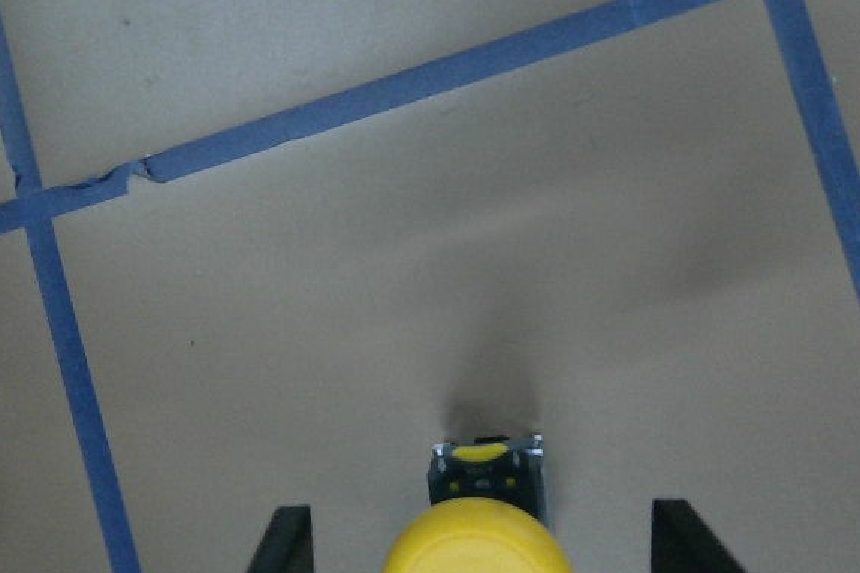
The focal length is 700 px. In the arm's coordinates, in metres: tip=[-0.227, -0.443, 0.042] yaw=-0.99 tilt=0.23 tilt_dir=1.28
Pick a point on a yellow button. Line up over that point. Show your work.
Yellow button: pixel (476, 572)
Going straight down, the gripper lands at: (478, 531)
Gap right in the image ~ -0.001 m
Gap up in the image ~ -0.007 m
Image right, in the arm's axes = (cos(yaw), sin(yaw)) = (cos(-0.99), sin(-0.99)) = (0.549, -0.836)
Image up, in the arm's axes = (-sin(yaw), cos(yaw)) = (0.836, 0.549)
Move = gap right * image right + gap up * image up = -0.001 * (0.549, -0.836) + (-0.007) * (0.836, 0.549) = (-0.006, -0.003) m
Target = tip + move = (-0.227, -0.443) + (-0.006, -0.003) = (-0.233, -0.446) m
Distance to move = sqrt((-0.006)**2 + (-0.003)**2) = 0.007 m
Lined up before the move (within 0.02 m)? 0.007 < 0.02, so yes
